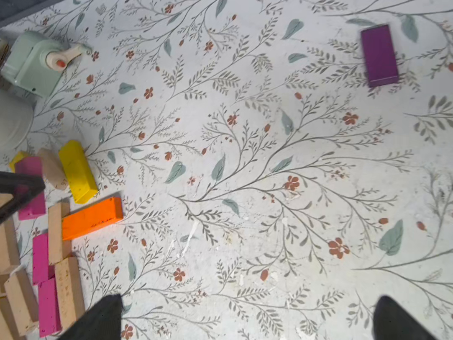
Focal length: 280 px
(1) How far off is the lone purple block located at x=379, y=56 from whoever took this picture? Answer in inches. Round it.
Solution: From the viewpoint of this photo, the lone purple block located at x=379, y=56 is 12 in away.
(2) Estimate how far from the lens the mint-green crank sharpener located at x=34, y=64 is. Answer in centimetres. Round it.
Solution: From the lens, the mint-green crank sharpener located at x=34, y=64 is about 44 cm away.
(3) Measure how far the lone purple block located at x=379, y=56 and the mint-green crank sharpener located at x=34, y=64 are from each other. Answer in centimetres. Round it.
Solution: The vector from the lone purple block located at x=379, y=56 to the mint-green crank sharpener located at x=34, y=64 has a length of 50 cm.
